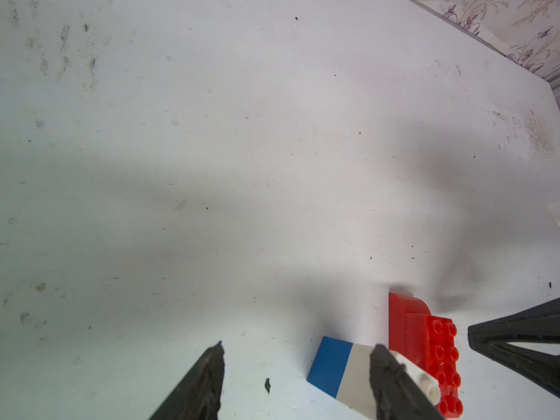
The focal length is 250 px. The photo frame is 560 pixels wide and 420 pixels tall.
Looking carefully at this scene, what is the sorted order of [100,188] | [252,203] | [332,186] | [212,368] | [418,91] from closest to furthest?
[212,368] < [100,188] < [252,203] < [332,186] < [418,91]

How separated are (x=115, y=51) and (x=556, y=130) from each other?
0.757 metres

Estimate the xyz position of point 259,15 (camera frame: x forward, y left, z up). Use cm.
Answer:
(26.6, 1.9, 18.6)

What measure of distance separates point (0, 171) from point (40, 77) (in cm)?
6.4

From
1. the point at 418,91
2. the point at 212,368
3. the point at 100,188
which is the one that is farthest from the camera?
the point at 418,91

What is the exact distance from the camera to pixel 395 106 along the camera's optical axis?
309 millimetres

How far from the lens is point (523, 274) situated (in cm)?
31.3

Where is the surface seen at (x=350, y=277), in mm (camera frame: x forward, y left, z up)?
(219, -63, -55)

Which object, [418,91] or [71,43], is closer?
[71,43]

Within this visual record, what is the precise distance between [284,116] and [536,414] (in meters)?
0.402

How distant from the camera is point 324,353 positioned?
18.2 centimetres

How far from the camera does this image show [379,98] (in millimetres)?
301

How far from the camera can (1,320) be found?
5.55 inches

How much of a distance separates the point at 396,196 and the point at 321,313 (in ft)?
0.477

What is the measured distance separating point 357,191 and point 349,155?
0.119 ft

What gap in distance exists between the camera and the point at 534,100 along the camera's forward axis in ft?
1.603

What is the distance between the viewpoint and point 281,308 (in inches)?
7.51

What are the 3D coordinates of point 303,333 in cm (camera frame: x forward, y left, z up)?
(19.2, -1.9, -8.8)

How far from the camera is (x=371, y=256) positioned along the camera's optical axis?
0.233 metres

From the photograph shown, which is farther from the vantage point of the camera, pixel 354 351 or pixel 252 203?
pixel 252 203

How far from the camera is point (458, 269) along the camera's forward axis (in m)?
0.271

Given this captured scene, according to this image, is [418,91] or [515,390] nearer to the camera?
[515,390]

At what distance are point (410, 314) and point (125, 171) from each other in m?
0.242
